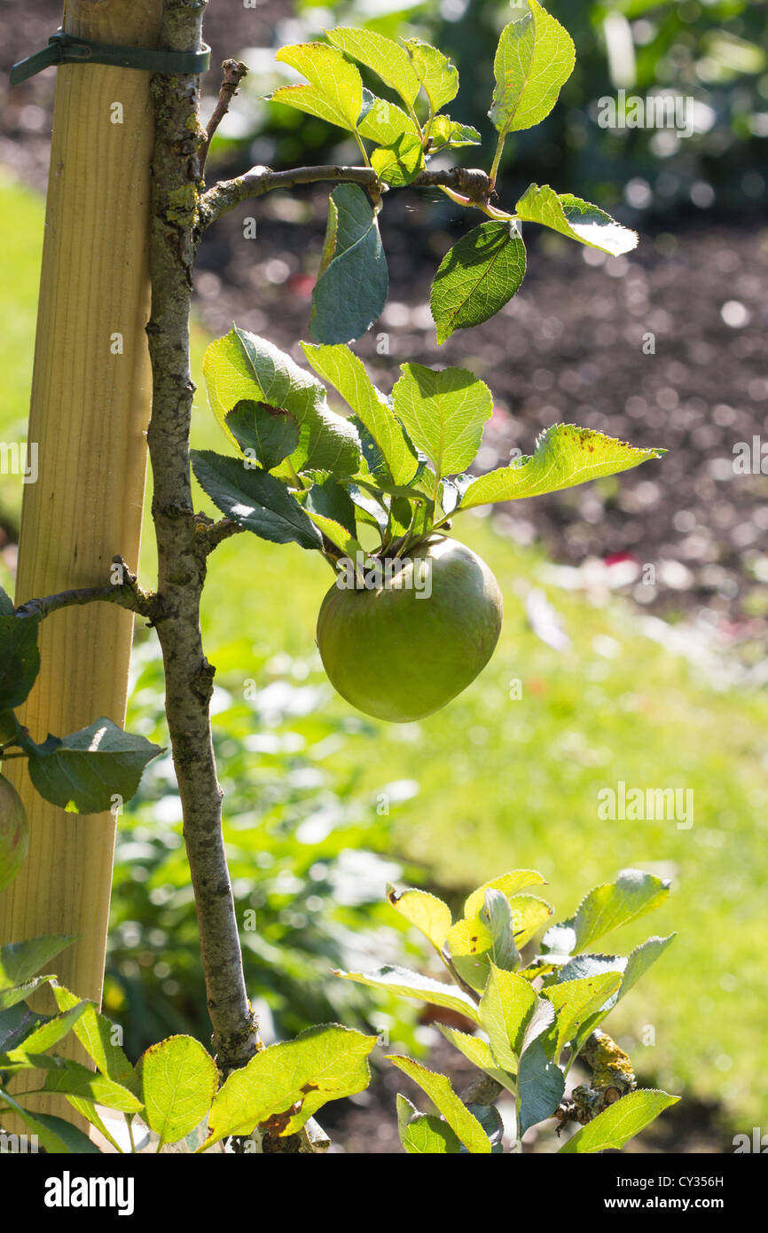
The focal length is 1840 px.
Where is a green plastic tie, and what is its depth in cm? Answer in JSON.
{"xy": [110, 54], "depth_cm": 77.5}
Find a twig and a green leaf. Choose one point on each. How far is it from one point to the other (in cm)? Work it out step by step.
Twig: pixel (334, 174), depth ≈ 79.3 cm
Green leaf: pixel (557, 467), depth ≈ 75.6 cm
Gap across the image ≈ 15.8 cm
Depth gap = 79.3 − 75.6 = 3.7 cm
Distance = √(gap across the image² + depth gap²) = √(15.8² + 3.7²) = 16.2 cm
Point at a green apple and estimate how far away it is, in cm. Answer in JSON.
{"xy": [411, 632], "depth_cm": 77.4}
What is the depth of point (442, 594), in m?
0.778
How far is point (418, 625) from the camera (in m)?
0.774
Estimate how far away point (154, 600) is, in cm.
82.0
